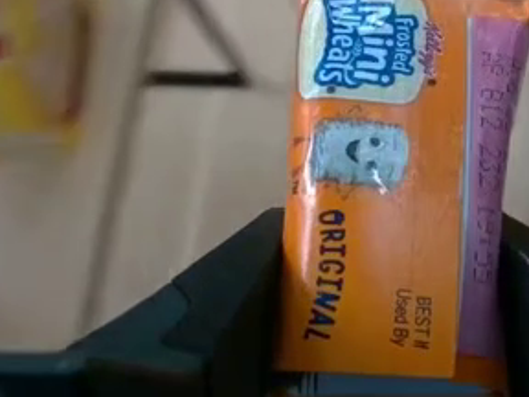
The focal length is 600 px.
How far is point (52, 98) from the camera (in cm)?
22.0
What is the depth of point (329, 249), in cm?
8.5
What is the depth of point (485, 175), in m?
0.090
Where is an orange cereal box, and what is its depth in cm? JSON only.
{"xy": [405, 186], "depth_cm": 8.9}
